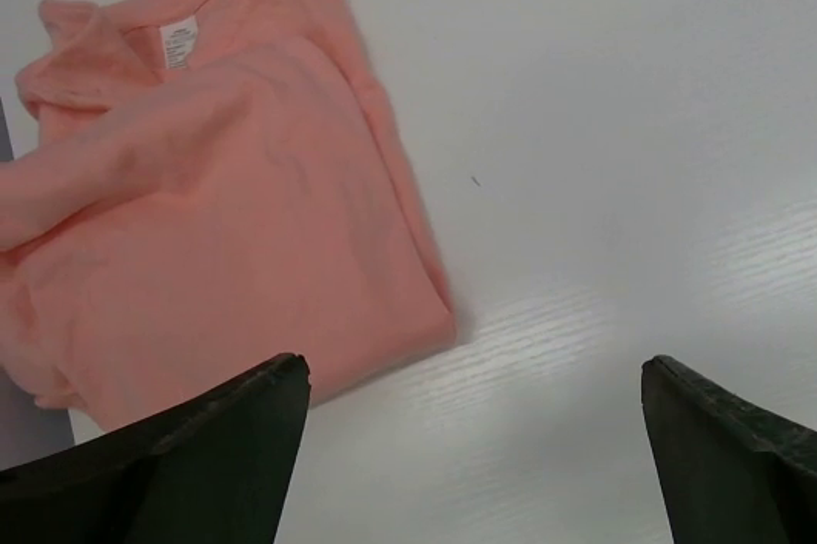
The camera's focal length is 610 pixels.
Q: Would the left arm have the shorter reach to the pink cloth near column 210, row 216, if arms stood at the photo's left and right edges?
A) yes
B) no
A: A) yes
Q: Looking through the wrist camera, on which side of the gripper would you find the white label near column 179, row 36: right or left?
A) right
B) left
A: B) left
